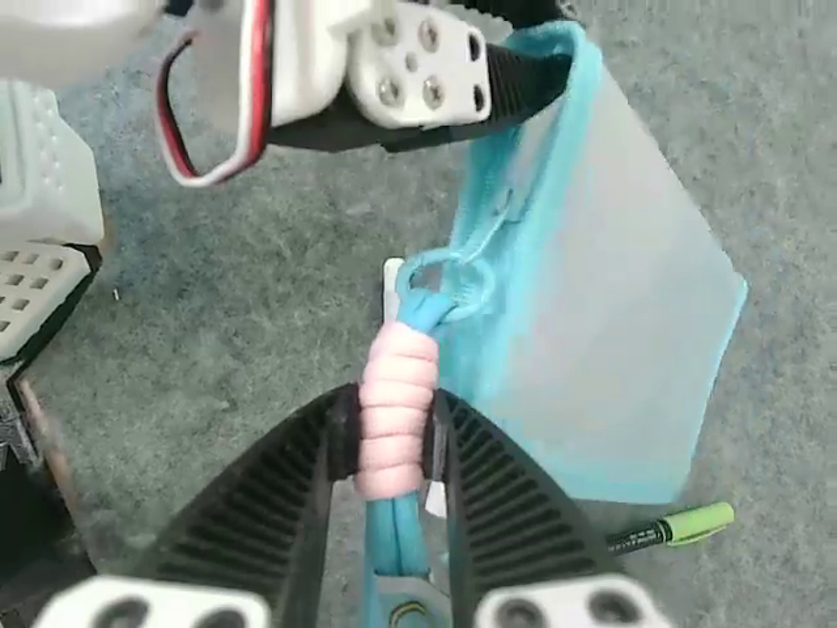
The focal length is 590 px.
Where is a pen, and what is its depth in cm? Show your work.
Location: (680, 527)
Edge pixels: (667, 514), (675, 545)
Size in pixels = sqrt((675 - 667)^2 + (545 - 514)^2) = 32 px
Actual size: about 1.6 cm
Distance = focal length * actual size / size in pixels = 590 * 1.6 / 32 = 29.5 cm
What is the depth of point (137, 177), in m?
0.270
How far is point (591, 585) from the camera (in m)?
0.077
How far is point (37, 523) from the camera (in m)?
0.248
